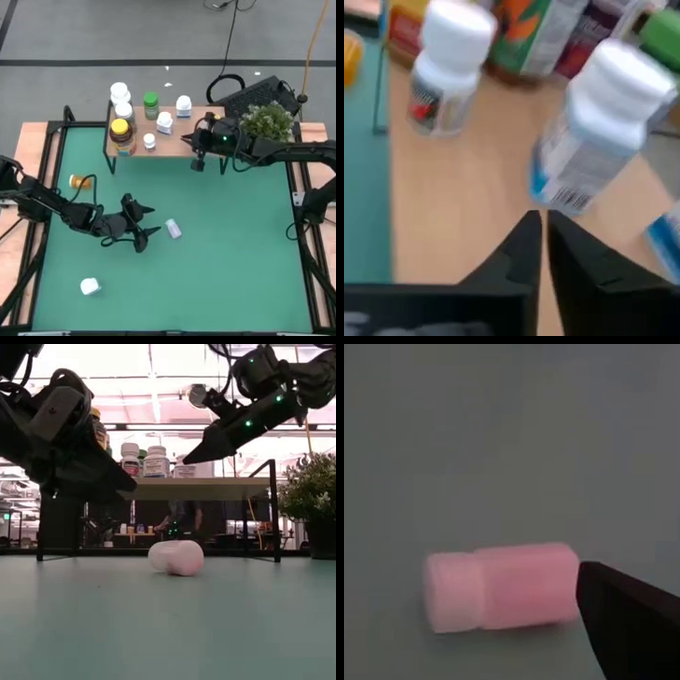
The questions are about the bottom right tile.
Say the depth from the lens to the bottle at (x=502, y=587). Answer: 179 millimetres.
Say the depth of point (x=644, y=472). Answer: 294 millimetres.
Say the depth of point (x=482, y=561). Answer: 180 millimetres.
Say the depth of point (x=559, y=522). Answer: 247 millimetres.
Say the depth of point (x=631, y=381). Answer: 367 millimetres.
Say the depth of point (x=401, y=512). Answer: 225 millimetres.
